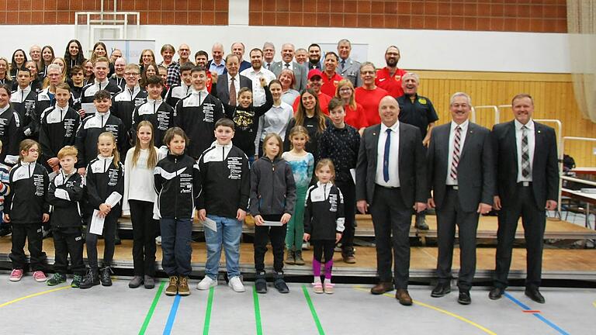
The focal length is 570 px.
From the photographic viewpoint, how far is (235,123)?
600 centimetres

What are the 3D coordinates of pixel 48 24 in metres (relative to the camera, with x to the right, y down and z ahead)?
(-5.31, -3.05, 12.09)

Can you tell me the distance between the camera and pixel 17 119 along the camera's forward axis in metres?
6.31

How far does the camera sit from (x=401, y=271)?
503 cm

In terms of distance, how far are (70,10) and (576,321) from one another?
37.0 ft

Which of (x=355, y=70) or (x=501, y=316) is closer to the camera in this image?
(x=501, y=316)

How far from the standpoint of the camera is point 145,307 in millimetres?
4715

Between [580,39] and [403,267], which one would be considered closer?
[403,267]

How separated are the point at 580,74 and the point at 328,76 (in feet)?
25.3

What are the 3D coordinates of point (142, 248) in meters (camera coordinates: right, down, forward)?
(-1.45, 0.76, 5.30)

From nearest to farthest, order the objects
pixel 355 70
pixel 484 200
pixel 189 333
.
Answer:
pixel 189 333, pixel 484 200, pixel 355 70

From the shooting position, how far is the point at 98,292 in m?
5.12

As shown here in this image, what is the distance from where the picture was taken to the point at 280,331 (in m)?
4.23

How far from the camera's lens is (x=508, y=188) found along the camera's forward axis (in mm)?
5062

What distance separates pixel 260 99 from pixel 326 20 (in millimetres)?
5946

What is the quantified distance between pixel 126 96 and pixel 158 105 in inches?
24.4

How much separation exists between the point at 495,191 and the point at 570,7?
9048 mm

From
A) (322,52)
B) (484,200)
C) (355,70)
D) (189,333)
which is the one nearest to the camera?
(189,333)

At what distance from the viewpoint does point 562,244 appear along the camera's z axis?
6.99 metres

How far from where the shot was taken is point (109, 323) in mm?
4320

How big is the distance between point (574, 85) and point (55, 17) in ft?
37.0

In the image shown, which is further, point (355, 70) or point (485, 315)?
point (355, 70)

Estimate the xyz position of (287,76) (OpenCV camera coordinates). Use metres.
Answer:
(-0.13, -1.09, 6.78)
